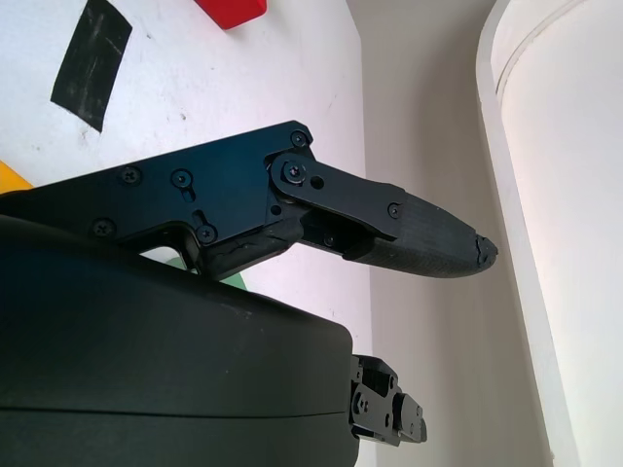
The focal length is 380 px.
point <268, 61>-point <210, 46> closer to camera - point <210, 46>
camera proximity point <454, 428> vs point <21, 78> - point <21, 78>
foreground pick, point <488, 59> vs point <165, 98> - point <165, 98>
